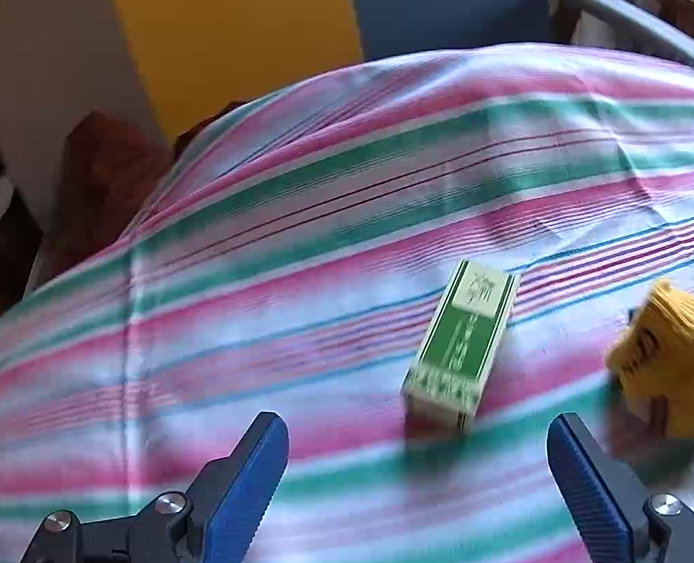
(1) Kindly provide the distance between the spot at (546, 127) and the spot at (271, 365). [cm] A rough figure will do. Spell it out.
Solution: Twenty-two centimetres
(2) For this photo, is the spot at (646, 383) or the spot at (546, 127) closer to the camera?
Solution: The spot at (646, 383)
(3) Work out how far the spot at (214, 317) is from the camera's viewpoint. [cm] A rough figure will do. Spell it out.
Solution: Twenty-five centimetres
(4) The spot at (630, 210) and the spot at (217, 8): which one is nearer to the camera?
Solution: The spot at (630, 210)
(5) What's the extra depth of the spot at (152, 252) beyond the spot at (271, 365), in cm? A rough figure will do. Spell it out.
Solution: Six centimetres
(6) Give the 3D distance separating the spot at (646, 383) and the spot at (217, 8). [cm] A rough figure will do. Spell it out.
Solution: Seventy-four centimetres
